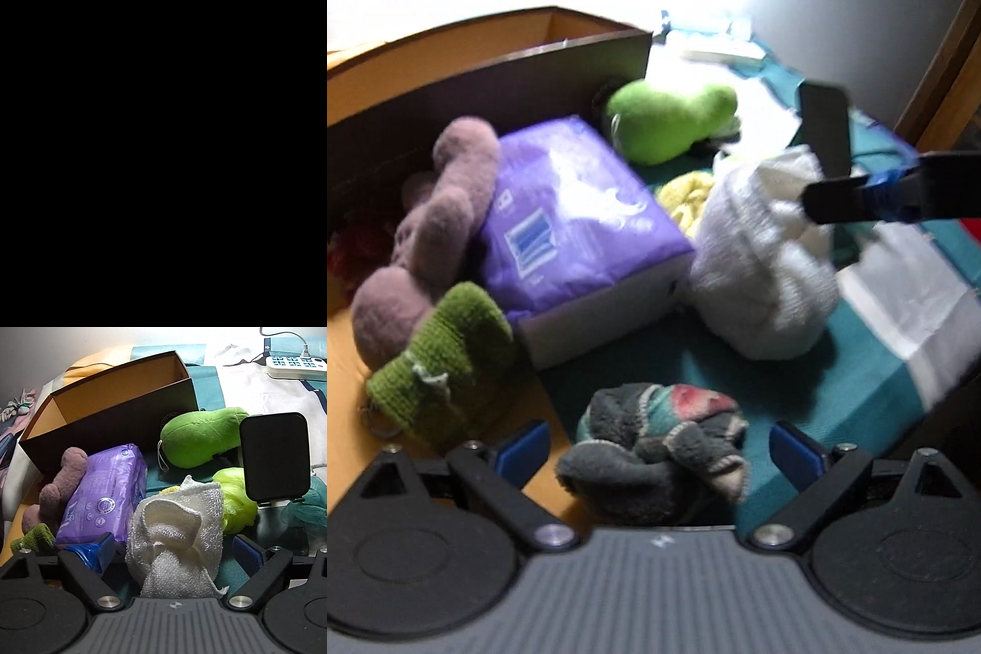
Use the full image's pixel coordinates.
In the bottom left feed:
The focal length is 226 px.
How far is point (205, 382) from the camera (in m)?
0.527
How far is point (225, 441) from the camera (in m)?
0.302
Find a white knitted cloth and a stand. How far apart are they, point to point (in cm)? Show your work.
White knitted cloth: pixel (176, 531), depth ≈ 19.3 cm
Stand: pixel (275, 455), depth ≈ 20.4 cm
Difference in the image plane ≈ 11.7 cm
Depth difference = 20.4 - 19.3 = 1.1 cm
Distance = √(difference in the image plane² + depth difference²) = √(11.7² + 1.1²) = 11.8 cm
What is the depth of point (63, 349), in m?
0.645
